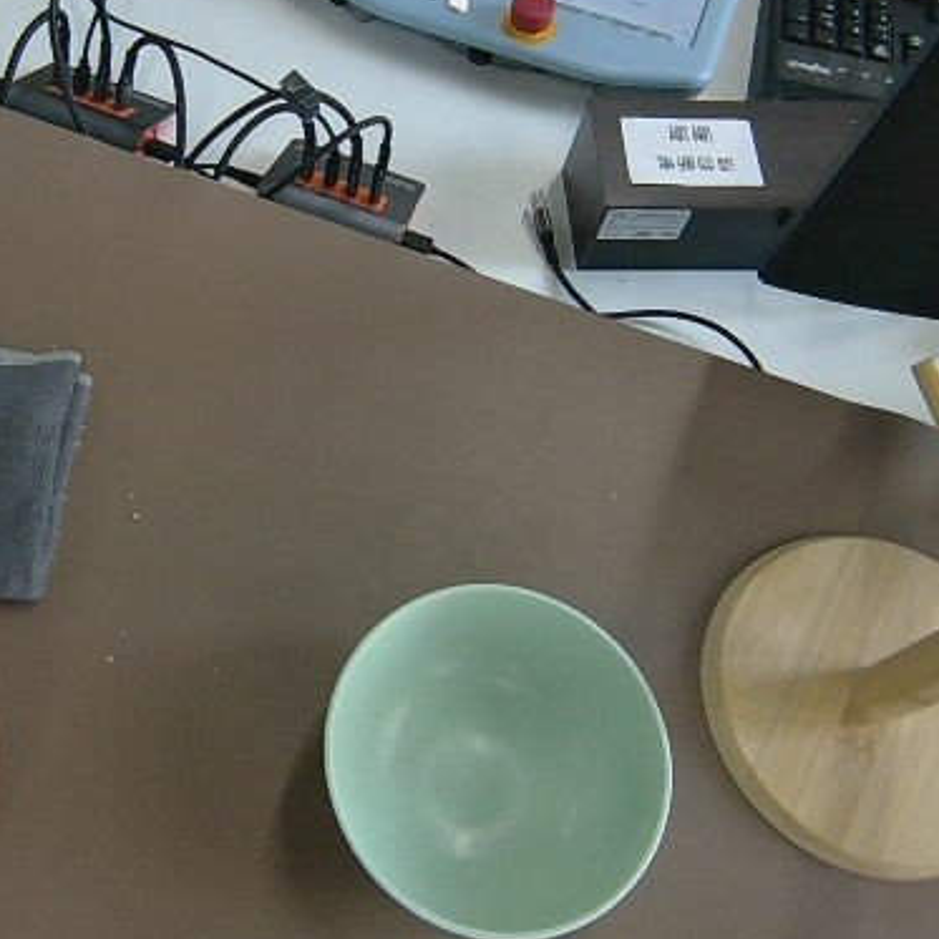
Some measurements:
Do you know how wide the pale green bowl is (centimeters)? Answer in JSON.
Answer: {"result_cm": 13.3}
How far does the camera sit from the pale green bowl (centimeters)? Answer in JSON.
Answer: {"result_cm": 49.3}
